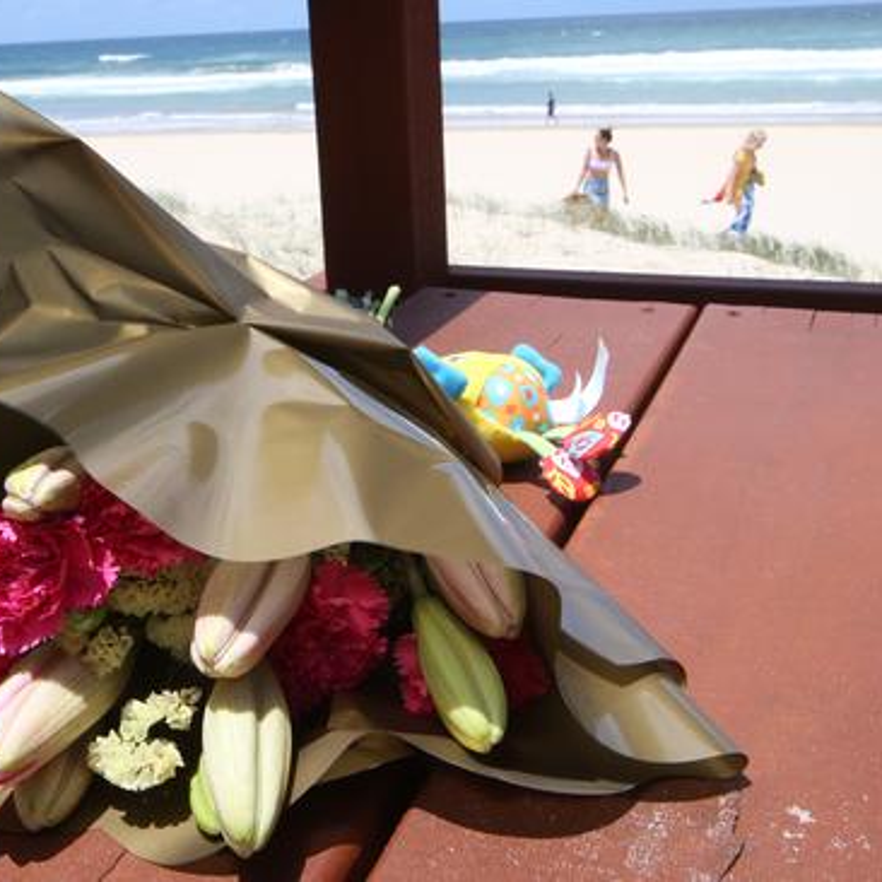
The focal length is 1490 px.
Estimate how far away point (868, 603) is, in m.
0.678
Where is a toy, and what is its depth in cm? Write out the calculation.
Position in the image: (533, 410)
Opposite edges: (418, 348), (606, 451)
Span in pixels = sqrt((606 - 418)^2 + (451 - 348)^2) = 214 px
Physical span: about 12.0 cm
Depth = focal length * physical span / span in pixels = 1490 * 12.0 / 214 = 83.6 cm
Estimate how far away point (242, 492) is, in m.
0.508
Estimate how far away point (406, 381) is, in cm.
62.8
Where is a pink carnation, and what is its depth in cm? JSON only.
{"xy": [20, 577], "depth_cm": 53.4}
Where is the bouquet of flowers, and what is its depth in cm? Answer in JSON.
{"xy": [136, 524], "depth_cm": 54.6}
